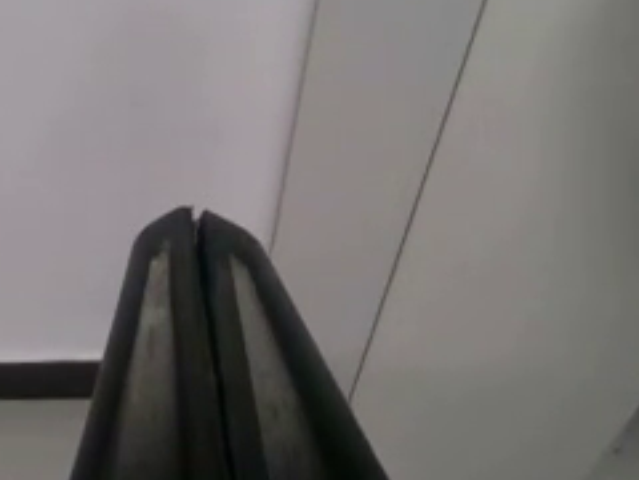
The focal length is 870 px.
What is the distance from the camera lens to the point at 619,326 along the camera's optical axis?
2.618ft

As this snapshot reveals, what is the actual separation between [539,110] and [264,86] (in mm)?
398

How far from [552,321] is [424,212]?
195 millimetres

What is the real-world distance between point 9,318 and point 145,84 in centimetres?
40.5

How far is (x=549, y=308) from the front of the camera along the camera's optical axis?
76.0cm

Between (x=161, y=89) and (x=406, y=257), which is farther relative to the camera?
(x=161, y=89)

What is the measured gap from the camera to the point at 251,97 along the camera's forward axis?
3.085 feet

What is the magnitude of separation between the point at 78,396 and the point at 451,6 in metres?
0.851

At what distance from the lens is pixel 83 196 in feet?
3.227

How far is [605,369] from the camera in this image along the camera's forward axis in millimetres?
844

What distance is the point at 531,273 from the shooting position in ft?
2.360

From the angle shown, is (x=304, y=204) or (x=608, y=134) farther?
(x=304, y=204)

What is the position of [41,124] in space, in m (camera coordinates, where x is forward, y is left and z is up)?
(0.905, 0.299, 0.127)

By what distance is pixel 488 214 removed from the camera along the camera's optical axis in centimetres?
65.9

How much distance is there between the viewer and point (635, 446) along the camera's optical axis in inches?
46.45

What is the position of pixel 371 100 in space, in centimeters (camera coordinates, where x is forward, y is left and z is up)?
(72.5, -3.6, 11.1)

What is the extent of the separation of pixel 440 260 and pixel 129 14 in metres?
0.393

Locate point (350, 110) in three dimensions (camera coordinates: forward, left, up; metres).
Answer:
(0.780, -0.021, 0.111)

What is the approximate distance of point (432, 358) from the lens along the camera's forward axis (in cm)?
77.9

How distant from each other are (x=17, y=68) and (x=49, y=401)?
545mm
